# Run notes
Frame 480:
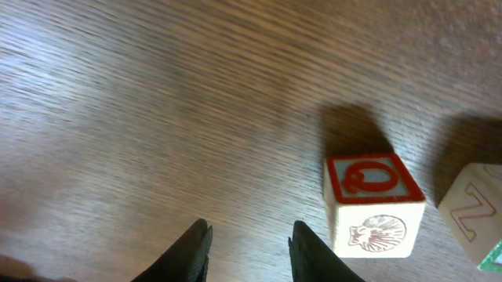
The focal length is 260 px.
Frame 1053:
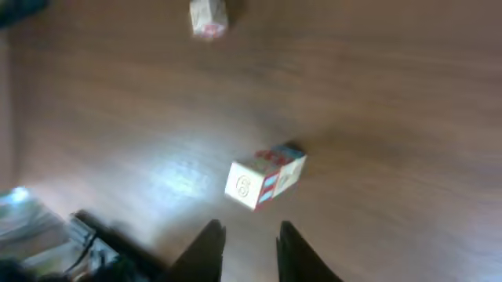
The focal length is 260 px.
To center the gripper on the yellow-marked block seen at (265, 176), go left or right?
right
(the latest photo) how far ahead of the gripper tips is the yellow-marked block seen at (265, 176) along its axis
~90 mm
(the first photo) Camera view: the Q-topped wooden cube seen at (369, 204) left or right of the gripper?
right
